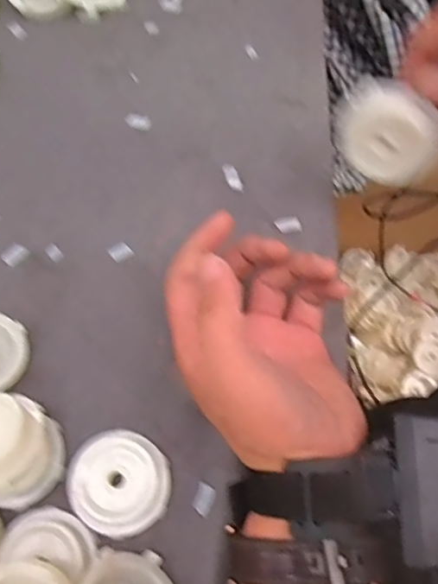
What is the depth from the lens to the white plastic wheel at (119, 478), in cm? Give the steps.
Edges: (119, 429), (119, 540)
True size across the view: about 6.1 cm
Size in pixels = 540 - 429 = 111 px
Focal length: about 570 px
Depth = focal length * true size / size in pixels = 570 * 6.1 / 111 = 31.3 cm
